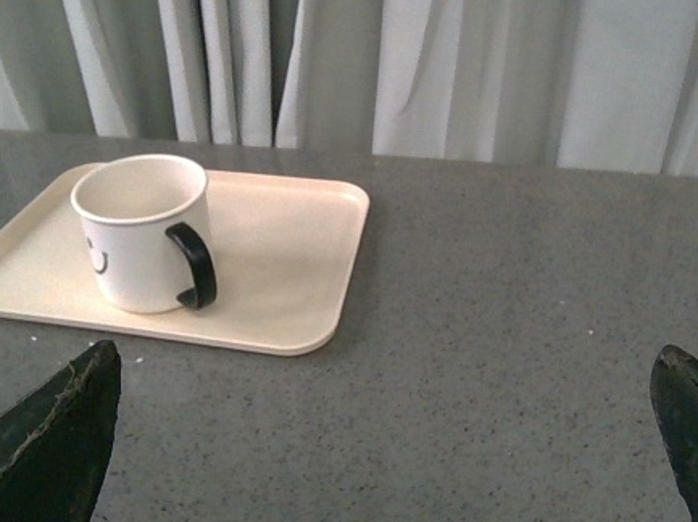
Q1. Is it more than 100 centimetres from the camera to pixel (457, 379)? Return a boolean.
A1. false

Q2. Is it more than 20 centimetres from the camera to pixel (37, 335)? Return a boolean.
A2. true

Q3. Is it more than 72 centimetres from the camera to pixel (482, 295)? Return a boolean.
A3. false

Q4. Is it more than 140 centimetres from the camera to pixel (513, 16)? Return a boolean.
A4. false

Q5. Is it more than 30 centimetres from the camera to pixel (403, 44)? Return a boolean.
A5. true

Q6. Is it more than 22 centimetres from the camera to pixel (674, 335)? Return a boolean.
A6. true

